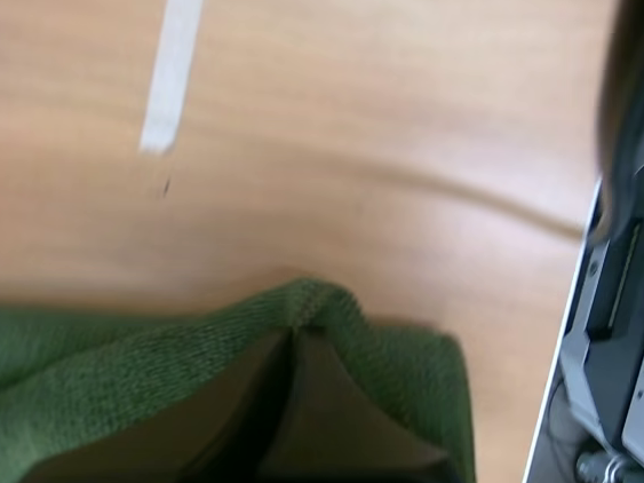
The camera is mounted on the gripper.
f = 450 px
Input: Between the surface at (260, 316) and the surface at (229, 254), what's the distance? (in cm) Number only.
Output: 2.8
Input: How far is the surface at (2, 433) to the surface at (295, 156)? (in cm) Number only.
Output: 12.4
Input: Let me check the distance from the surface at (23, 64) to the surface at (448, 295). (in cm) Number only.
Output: 16.9
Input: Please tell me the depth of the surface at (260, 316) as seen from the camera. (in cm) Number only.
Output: 14.2
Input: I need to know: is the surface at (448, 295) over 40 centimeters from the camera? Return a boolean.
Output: False
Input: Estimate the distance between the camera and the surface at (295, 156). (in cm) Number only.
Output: 15.2
